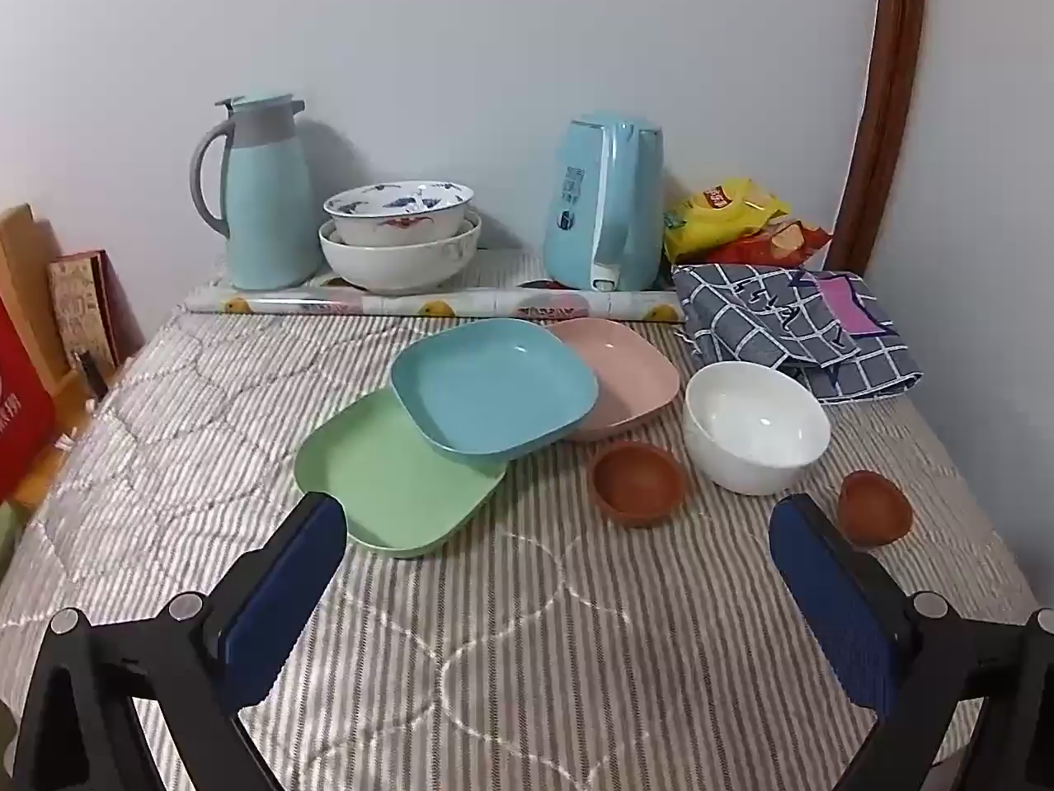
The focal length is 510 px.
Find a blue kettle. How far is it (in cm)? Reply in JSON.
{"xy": [609, 204], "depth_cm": 48.0}
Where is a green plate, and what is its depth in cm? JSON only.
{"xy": [395, 481], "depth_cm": 35.3}
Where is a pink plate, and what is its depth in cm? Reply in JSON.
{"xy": [625, 376], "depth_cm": 48.0}
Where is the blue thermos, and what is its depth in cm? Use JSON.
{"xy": [259, 190], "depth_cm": 49.2}
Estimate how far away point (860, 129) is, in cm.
63.9
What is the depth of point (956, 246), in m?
0.515
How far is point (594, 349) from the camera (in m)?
0.506
